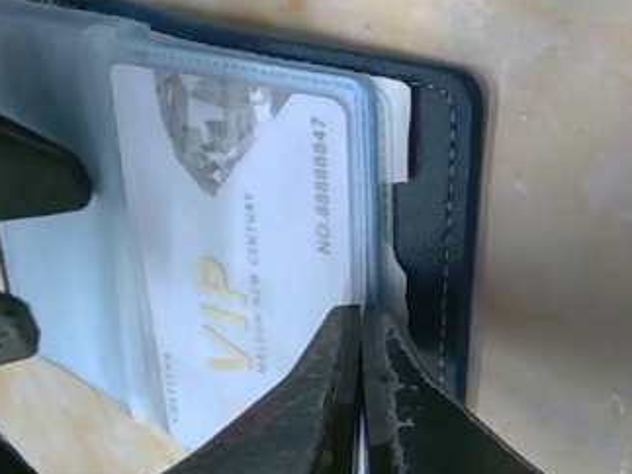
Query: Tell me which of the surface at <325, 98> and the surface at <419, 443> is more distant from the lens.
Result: the surface at <325, 98>
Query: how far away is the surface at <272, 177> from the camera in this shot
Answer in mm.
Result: 151 mm
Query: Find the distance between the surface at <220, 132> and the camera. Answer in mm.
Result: 156 mm
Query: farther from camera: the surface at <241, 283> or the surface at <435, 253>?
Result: the surface at <241, 283>
